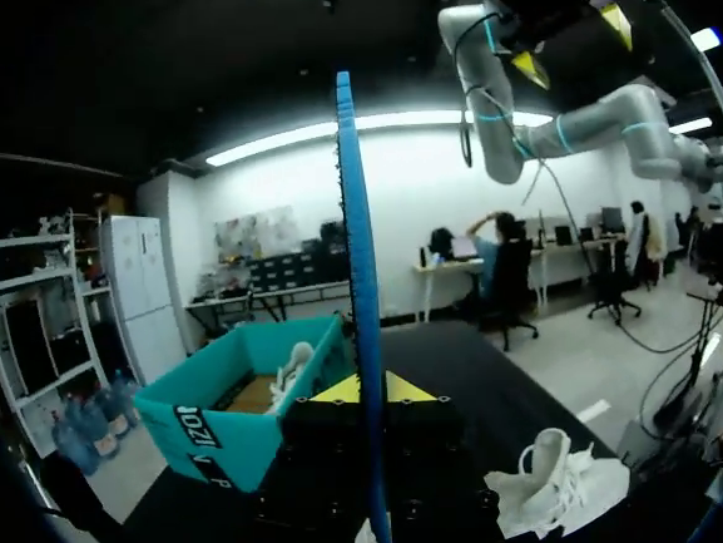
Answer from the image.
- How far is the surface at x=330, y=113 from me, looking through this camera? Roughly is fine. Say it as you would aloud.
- two hundred eighty centimetres
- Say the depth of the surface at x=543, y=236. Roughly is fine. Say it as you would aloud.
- two hundred seventy-seven centimetres
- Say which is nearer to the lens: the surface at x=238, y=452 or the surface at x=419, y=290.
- the surface at x=238, y=452
